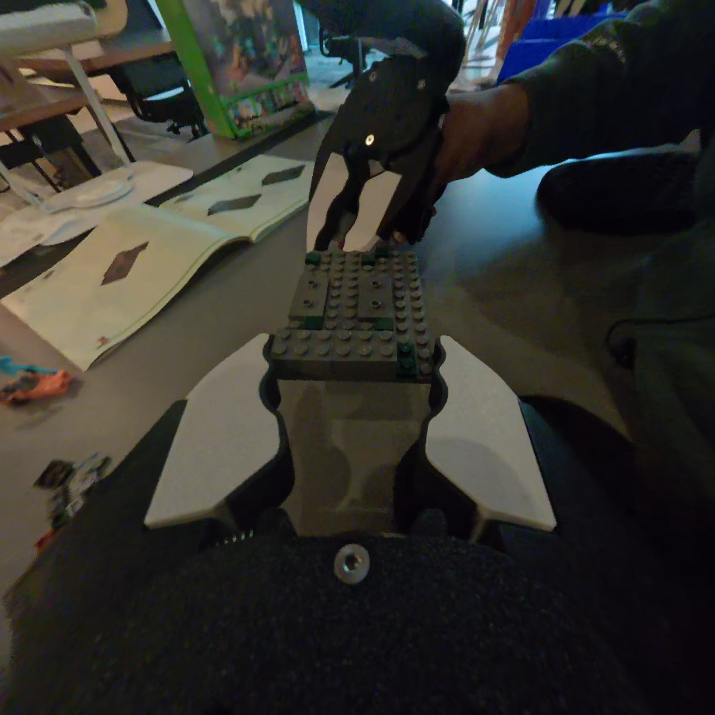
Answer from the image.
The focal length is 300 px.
Query: quick check: the surface at (254, 149) or the grey plate at (354, 309) closer to cam?
Result: the grey plate at (354, 309)
Query: Of the two, the surface at (53, 91) and the surface at (146, 680), which one is farther back?
Result: the surface at (53, 91)
Query: how far away is the grey plate at (354, 309) from the surface at (231, 101)
Roughly is fine.
Result: 59 cm
Query: Distance, the surface at (355, 3) to the surface at (254, 149)? Roughly is fine.
Result: 45 cm
Query: From the camera's viewpoint, is the surface at (231, 101) closer in than the surface at (355, 3)?
Result: no
Query: From where this photo was taken, how far away is the surface at (613, 315)? Roughly is fine.
Result: 22 cm
